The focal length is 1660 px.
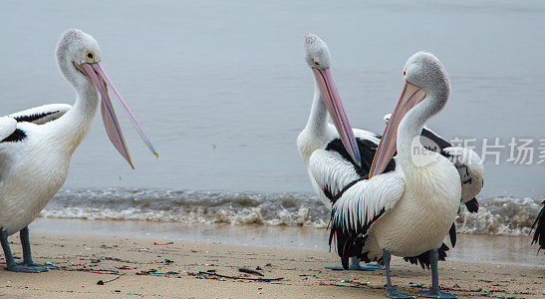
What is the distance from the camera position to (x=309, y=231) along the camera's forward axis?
614 inches

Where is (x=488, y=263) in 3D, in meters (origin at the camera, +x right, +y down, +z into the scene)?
(1.68, 0.88, 12.94)

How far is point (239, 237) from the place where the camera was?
15.0 metres

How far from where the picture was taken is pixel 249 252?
13077mm

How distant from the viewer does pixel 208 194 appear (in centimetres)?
1750

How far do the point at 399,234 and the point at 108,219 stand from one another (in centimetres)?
740

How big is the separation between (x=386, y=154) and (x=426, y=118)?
0.69 m

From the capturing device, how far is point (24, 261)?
428 inches

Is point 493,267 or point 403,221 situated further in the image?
point 493,267

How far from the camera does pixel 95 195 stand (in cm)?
1774

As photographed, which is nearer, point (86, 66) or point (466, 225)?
point (86, 66)

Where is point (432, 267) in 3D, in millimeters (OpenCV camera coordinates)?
(933, 687, 9704)

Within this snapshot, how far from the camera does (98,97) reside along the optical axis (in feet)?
36.7

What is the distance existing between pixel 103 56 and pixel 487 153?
58.3ft

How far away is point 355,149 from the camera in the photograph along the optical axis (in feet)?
39.0

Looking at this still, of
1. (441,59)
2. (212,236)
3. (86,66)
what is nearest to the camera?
(86,66)

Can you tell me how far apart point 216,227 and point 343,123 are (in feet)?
12.6

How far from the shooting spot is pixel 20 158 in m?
10.3

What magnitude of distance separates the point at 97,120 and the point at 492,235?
41.9 feet

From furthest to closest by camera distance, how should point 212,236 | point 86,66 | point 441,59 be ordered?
1. point 441,59
2. point 212,236
3. point 86,66

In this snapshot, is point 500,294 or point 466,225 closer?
point 500,294

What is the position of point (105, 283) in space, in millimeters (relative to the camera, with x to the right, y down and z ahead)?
(-994, 796, 9861)

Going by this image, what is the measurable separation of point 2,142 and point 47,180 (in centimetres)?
44
